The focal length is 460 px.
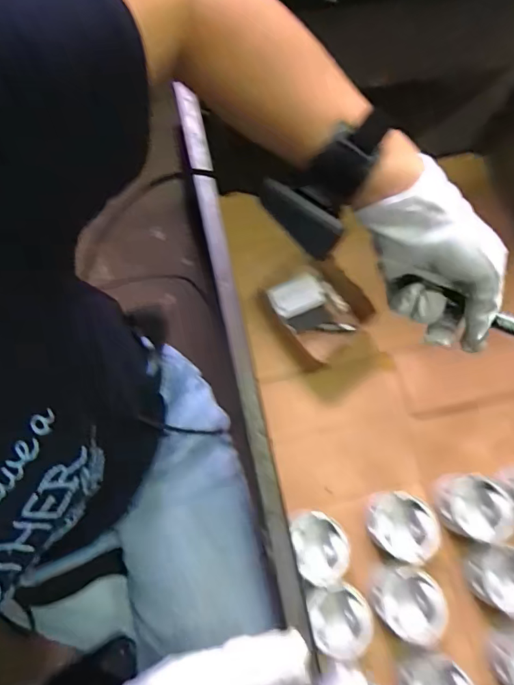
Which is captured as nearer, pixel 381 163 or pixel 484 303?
pixel 381 163

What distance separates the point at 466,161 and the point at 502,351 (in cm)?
47.6

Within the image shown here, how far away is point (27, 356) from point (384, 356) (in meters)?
0.73

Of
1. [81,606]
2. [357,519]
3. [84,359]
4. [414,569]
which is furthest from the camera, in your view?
[357,519]

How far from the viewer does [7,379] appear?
1.252 feet

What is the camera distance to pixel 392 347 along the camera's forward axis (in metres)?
0.95

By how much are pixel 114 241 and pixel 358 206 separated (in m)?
0.37

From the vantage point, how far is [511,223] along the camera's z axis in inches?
43.86

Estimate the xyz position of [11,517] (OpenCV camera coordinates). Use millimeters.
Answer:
(-132, 94, 252)

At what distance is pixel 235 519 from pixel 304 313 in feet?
1.72

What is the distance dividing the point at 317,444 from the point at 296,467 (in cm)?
6.1

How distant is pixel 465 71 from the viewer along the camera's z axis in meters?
0.90

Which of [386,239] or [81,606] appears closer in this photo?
[386,239]

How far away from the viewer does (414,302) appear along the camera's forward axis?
344mm

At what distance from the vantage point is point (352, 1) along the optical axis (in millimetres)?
655

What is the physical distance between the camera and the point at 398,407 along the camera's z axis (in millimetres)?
937

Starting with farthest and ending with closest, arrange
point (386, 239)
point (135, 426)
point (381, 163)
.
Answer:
point (135, 426) → point (386, 239) → point (381, 163)

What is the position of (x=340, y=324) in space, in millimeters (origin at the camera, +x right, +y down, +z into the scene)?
(171, -38, 949)

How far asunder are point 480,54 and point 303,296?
559 mm

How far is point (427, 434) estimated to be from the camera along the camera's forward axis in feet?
3.06

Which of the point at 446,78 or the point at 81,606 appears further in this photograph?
the point at 446,78

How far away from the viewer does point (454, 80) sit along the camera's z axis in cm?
92.0

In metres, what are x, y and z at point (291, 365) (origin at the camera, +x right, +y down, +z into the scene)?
(0.069, 0.045, 0.932)
